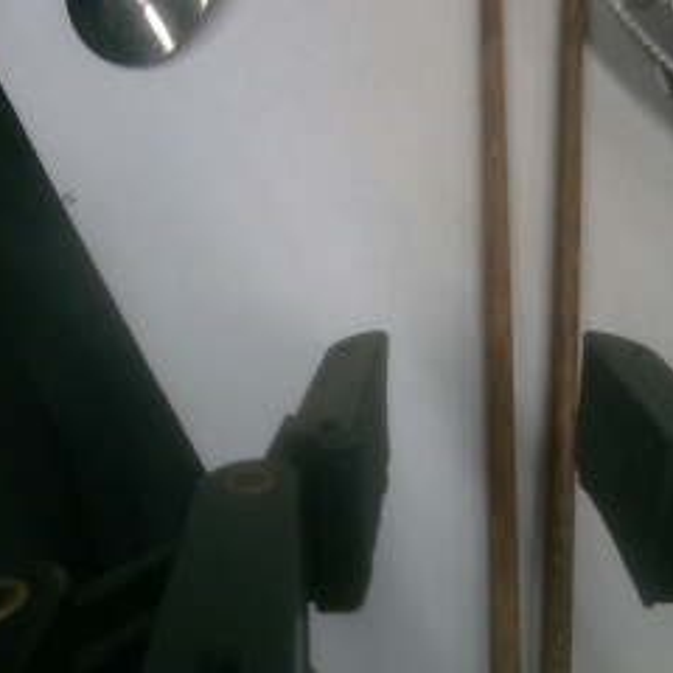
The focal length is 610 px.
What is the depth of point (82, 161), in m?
0.15
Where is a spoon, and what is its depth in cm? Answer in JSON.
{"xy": [133, 32], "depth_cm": 14.7}
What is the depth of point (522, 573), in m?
0.14
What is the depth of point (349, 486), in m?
0.07
